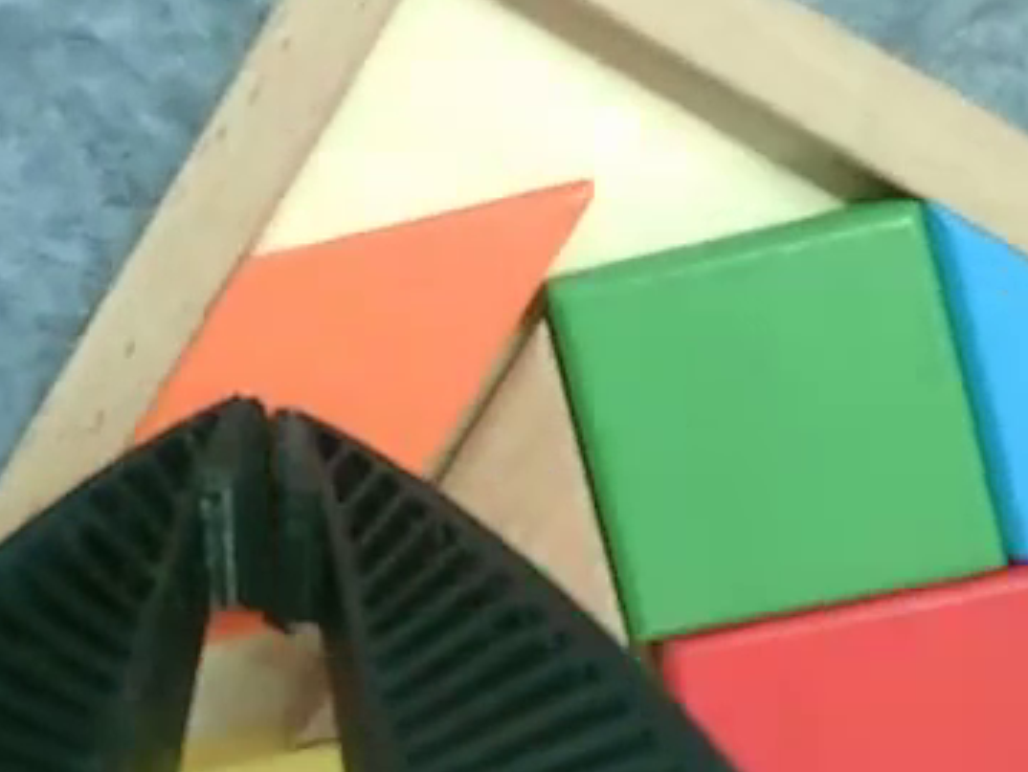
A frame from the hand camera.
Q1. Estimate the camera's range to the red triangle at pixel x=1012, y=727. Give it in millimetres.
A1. ~120mm

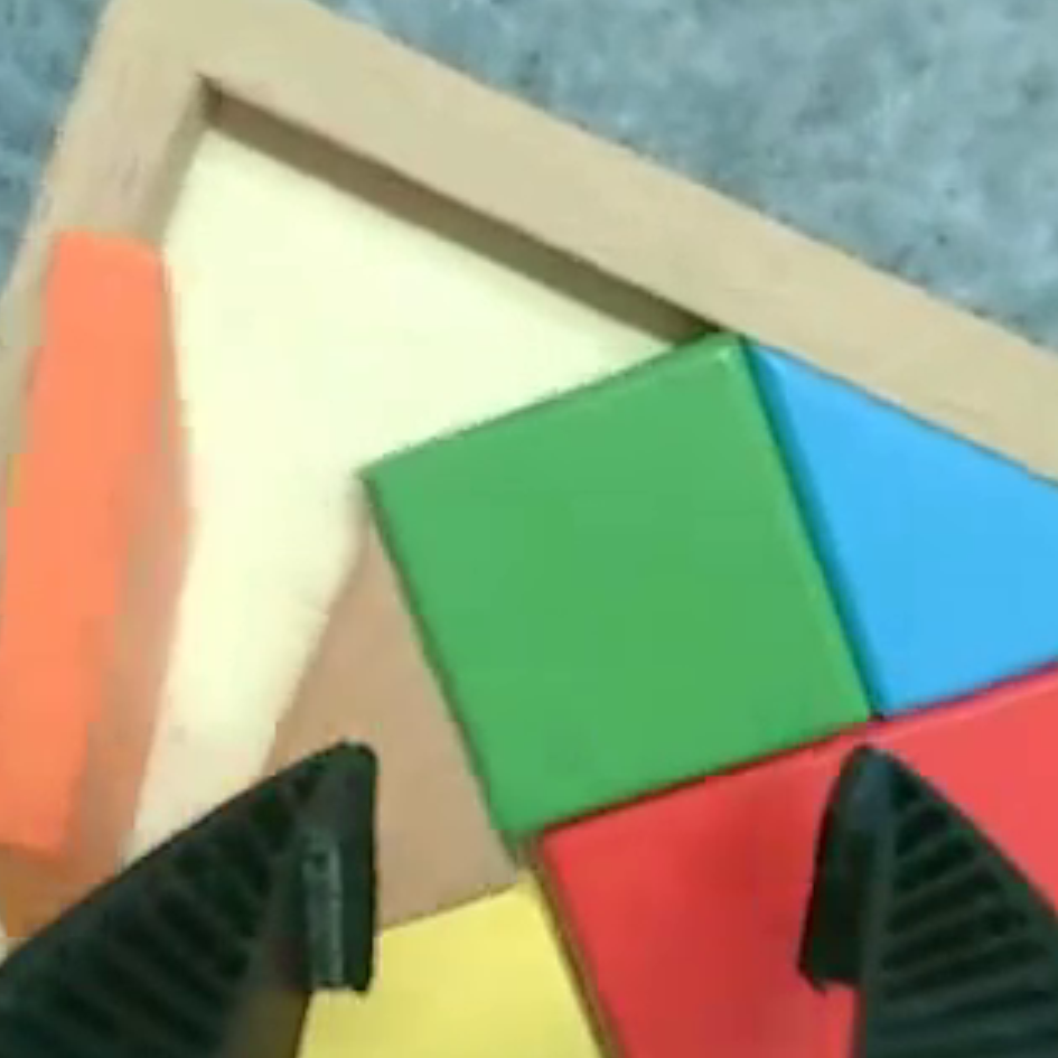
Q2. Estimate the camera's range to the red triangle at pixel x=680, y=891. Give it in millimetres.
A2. ~135mm

